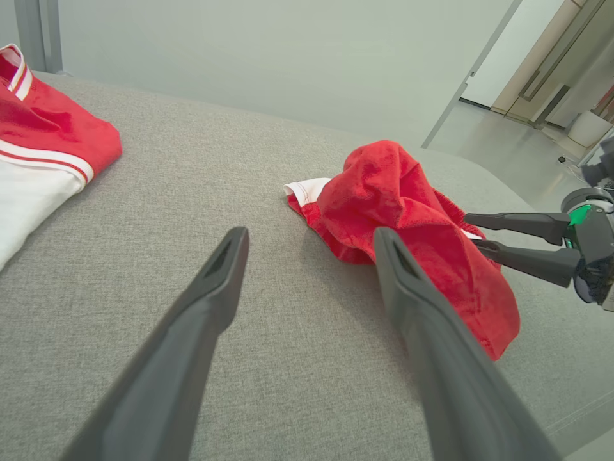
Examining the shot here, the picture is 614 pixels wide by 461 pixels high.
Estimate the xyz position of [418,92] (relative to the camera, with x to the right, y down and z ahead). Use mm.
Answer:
(293, -361, 813)

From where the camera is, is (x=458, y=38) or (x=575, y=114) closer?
(x=458, y=38)

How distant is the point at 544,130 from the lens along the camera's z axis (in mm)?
3404

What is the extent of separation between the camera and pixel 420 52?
736mm

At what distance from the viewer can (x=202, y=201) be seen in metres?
0.260

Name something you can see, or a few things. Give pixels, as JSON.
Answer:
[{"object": "garment", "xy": [396, 192]}]

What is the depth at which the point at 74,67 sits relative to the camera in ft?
1.866

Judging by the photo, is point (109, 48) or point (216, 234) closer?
point (216, 234)

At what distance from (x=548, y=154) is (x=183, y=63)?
3.295 metres

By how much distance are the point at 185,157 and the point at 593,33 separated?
4.069m

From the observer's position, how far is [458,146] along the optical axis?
2.121 meters

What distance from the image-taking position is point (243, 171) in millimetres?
310

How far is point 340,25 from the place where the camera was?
648 millimetres

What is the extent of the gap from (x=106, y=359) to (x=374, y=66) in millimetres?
775

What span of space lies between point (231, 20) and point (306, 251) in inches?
21.90

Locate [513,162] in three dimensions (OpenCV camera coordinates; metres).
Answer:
(1.529, -0.503, 2.301)

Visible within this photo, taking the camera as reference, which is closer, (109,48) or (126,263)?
(126,263)

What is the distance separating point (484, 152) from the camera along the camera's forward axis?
2221mm
